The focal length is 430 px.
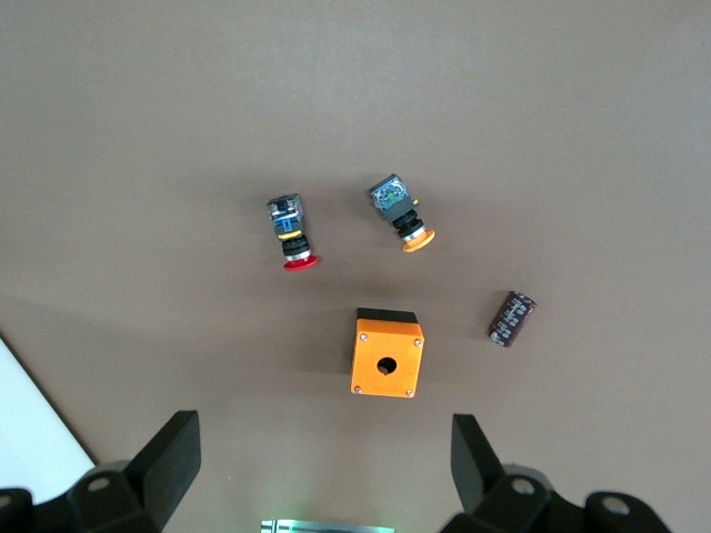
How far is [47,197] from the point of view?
46.0 cm

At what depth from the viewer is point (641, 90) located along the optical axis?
43.9cm

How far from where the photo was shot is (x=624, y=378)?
1.826 feet

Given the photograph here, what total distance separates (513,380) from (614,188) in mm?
261

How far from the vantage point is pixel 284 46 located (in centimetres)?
41.8

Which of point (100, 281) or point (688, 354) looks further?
point (688, 354)

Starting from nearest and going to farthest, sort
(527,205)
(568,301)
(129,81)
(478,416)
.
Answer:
(129,81)
(527,205)
(568,301)
(478,416)

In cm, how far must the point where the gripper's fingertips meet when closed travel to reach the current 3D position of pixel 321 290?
34.4

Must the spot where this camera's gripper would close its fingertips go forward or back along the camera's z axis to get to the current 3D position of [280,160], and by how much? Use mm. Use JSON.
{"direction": "forward", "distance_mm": 290}

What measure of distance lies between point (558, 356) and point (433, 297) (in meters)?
0.185

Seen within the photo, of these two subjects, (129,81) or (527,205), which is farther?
(527,205)

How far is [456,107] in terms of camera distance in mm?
441

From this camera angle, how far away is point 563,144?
45.6 centimetres

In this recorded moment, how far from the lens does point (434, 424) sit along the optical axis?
573 mm

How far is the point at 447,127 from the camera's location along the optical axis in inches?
17.60

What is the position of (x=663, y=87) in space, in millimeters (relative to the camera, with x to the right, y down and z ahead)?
(315, -187, 439)

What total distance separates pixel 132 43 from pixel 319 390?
1.421ft

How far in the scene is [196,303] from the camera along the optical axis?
0.506 metres

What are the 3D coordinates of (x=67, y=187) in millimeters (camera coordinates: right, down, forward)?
(-312, -87, 457)

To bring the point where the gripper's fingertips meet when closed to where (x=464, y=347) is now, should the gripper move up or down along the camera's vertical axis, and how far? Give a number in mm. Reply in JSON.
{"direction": "down", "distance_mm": 38}

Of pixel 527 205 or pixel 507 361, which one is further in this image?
pixel 507 361

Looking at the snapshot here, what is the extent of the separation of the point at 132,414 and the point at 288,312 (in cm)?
25.5

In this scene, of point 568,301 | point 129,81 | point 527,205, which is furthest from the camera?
point 568,301

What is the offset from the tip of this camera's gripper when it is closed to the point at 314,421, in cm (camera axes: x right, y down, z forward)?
(-4.6, 14.3, 40.3)

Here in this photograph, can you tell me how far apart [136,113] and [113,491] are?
42.3 centimetres

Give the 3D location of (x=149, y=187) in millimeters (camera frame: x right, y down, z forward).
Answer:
(-224, -87, 459)

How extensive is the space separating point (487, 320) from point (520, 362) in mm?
78
